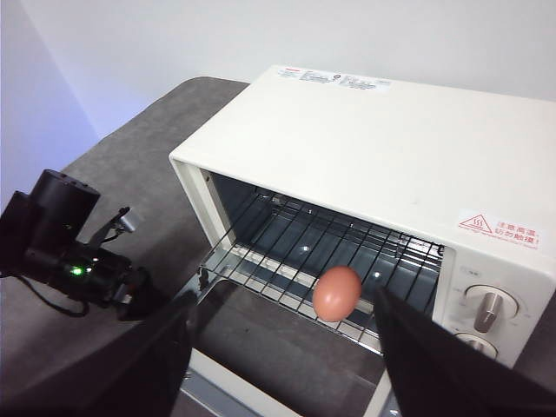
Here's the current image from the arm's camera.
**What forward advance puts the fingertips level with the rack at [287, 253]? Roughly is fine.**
Approx. 14 in.

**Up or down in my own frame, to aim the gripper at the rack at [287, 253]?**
Down.

